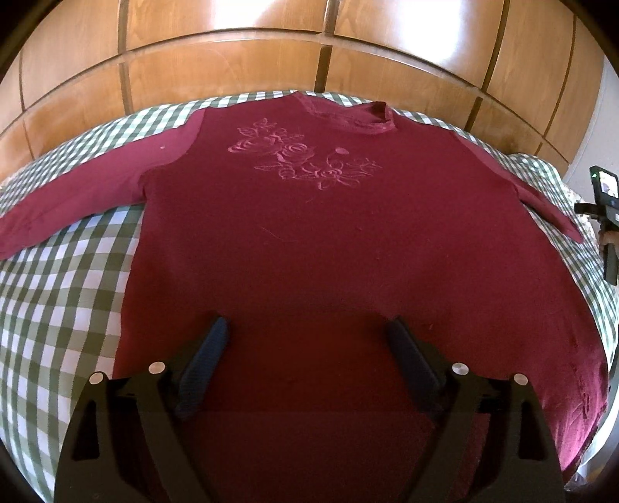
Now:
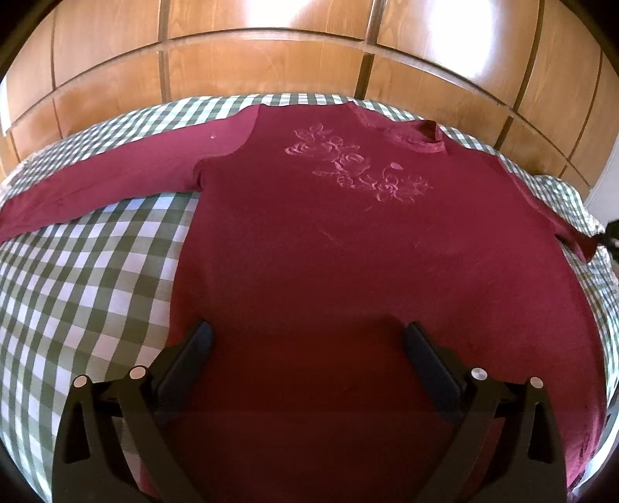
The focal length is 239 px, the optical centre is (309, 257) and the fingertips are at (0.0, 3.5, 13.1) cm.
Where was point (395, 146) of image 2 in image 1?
[341, 131]
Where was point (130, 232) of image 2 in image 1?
[90, 249]
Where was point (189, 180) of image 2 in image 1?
[136, 192]
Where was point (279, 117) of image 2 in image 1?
[224, 118]
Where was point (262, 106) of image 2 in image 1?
[208, 109]
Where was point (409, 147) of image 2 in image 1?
[356, 130]
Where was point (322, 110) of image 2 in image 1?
[267, 104]
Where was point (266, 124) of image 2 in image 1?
[211, 126]
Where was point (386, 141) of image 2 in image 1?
[332, 126]
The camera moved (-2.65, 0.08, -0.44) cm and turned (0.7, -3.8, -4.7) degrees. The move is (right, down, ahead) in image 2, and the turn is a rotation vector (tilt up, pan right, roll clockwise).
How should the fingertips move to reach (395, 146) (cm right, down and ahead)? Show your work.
Same point in image 1: (341, 131)
Lens distortion: too large to triangulate
Depth ≈ 21.2 cm
Right of the camera ≈ 8.7 cm
Down from the camera ≈ -11.2 cm
From the fingertips = (right, down, depth) - fingertips = (8.7, -11.2, 21.2) - (0.0, 3.5, 13.1) = (8.7, -14.7, 8.1) cm
Between the fingers? no
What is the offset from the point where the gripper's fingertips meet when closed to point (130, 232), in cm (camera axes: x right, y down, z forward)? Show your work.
Same point in image 1: (90, 249)
Lens distortion: too large to triangulate
Depth ≈ 14.4 cm
Right of the camera ≈ -13.5 cm
Down from the camera ≈ -1.9 cm
From the fingertips = (right, down, depth) - fingertips = (-13.5, -1.9, 14.4) - (0.0, 3.5, 13.1) = (-13.5, -5.4, 1.3) cm
Between the fingers? no
